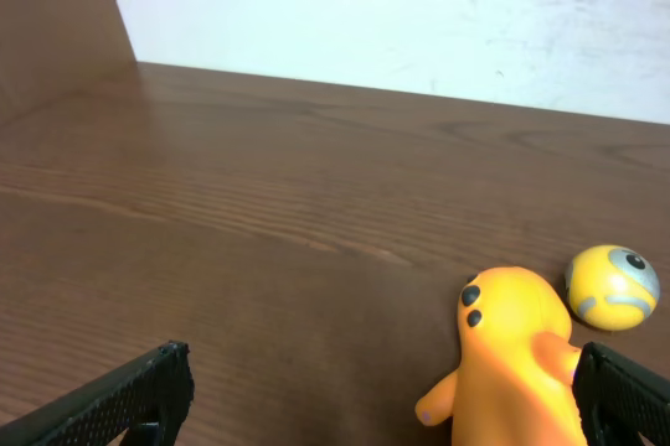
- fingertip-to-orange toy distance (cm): 12.1
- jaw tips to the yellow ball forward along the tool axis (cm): 14.3
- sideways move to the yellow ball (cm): right 14.9
